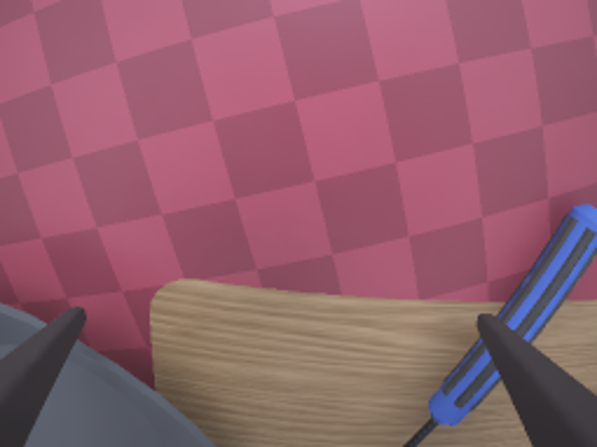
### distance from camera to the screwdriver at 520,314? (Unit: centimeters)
around 10.8 cm

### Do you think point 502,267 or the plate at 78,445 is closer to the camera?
point 502,267

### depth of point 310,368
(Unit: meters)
around 0.127 m

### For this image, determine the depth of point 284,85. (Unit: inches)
around 3.9 in

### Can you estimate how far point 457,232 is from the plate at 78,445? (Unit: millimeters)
around 147 mm

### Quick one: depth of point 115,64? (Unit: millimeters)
around 96 mm

